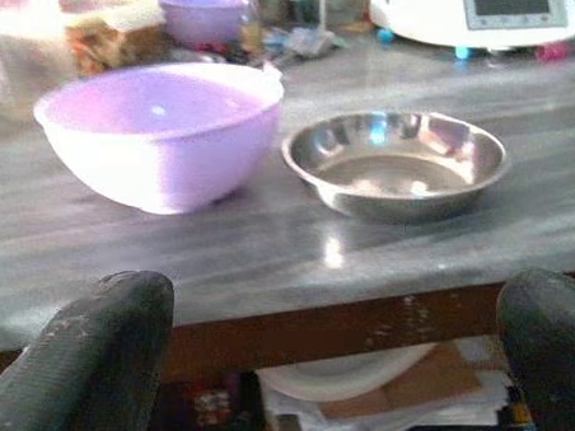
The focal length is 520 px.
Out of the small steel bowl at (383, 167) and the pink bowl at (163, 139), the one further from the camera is the small steel bowl.
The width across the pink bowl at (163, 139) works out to 126 mm.
